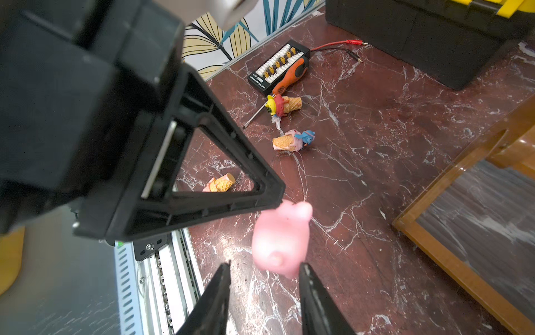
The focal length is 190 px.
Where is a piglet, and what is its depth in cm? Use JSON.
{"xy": [281, 234], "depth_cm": 10.0}
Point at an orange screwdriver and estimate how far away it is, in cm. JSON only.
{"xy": [298, 69], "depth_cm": 40.3}
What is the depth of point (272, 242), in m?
0.098
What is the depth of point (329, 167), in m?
0.330
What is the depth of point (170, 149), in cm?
7.6
